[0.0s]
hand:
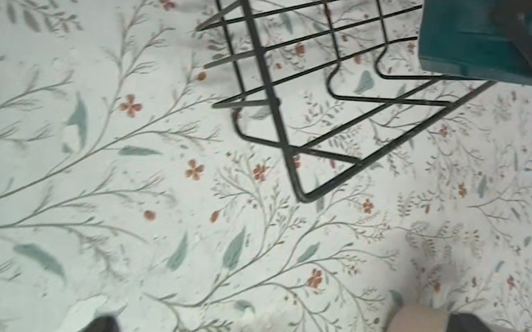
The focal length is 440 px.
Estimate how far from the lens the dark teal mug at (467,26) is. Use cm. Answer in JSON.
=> {"result_cm": 28.8}
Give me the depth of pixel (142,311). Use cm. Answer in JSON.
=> {"result_cm": 30.6}
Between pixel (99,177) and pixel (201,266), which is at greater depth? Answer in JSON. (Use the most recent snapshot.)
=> {"result": "pixel (201,266)"}
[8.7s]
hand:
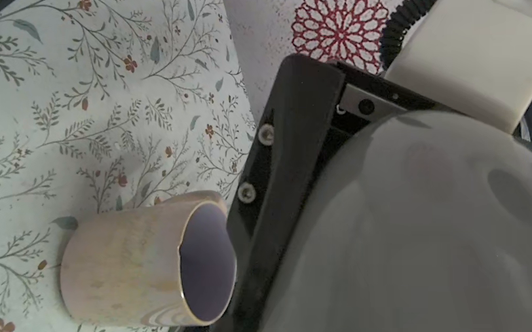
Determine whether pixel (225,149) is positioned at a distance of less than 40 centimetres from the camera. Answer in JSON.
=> {"result": false}
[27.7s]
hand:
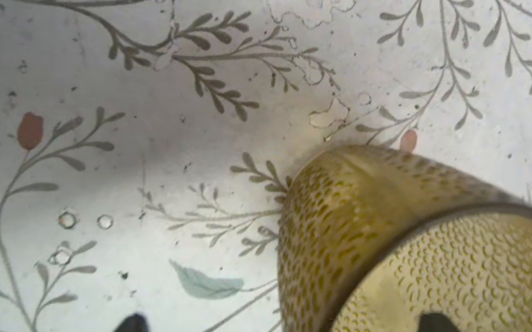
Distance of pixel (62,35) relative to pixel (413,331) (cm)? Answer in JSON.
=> {"result_cm": 14.7}
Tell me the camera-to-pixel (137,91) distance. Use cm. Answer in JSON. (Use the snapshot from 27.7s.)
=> {"result_cm": 14.7}
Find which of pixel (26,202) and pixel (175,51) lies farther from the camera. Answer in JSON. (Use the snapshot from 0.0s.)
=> {"result": "pixel (175,51)"}
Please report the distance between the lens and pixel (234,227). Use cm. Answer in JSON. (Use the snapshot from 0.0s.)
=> {"result_cm": 34.7}
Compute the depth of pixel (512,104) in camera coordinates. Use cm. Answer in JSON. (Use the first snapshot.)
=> {"result_cm": 64.0}
